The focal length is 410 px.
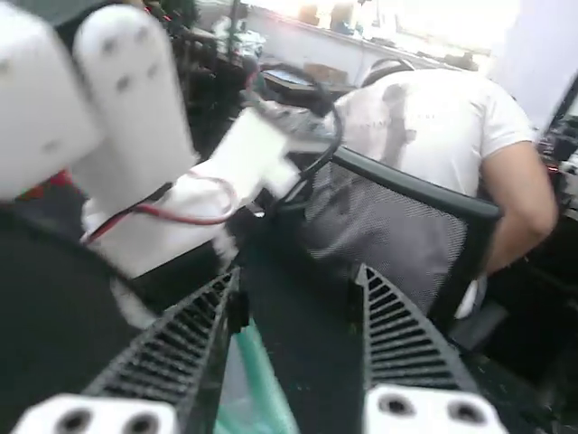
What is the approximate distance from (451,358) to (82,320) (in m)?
0.411

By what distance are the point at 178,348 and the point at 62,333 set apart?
0.366 meters

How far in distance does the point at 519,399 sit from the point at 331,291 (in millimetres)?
240

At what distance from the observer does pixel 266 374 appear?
1.306 ft

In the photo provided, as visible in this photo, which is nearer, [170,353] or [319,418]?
[170,353]

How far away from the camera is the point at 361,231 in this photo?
660mm

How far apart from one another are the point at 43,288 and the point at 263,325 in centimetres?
23.8

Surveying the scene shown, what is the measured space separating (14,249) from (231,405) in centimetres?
32.1

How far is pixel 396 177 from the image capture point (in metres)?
0.596

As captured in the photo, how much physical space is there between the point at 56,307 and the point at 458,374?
1.427 feet

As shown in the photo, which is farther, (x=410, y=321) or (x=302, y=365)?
(x=302, y=365)

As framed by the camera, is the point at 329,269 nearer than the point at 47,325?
No

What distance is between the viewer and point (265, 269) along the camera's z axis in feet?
1.799

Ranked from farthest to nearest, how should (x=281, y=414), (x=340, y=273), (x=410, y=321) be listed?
(x=340, y=273) > (x=281, y=414) > (x=410, y=321)

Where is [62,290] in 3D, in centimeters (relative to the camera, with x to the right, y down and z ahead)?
(-23.8, 8.6, 44.3)

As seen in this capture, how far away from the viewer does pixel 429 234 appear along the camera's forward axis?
1.995 ft

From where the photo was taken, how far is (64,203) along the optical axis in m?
0.583

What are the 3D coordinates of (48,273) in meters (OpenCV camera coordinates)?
(-0.263, 0.070, 0.460)

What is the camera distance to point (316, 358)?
0.435 meters

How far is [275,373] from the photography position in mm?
406

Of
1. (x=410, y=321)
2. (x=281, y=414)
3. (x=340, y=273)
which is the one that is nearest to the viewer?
(x=410, y=321)

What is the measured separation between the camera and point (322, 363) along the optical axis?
1.412ft

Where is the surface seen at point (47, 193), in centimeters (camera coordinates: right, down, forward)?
(-34.2, -2.4, 59.7)
